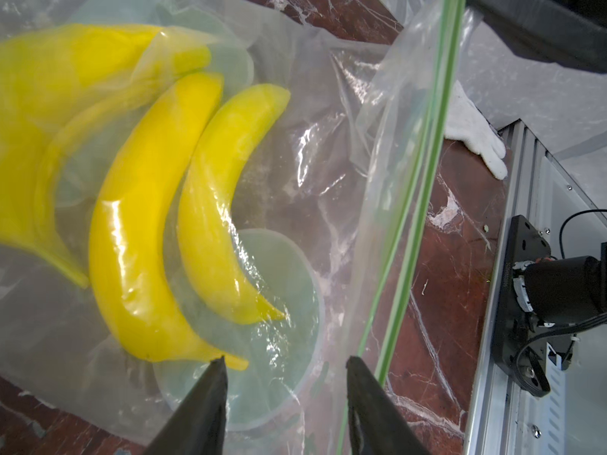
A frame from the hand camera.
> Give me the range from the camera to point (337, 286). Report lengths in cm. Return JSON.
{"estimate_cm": 21.5}
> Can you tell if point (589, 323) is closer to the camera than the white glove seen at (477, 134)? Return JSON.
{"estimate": true}
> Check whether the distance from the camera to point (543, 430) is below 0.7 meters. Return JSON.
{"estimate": true}
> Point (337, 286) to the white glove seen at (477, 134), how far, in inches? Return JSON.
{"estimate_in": 12.3}
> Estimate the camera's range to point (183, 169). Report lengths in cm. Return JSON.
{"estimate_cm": 13.5}
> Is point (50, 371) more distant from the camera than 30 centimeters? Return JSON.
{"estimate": false}
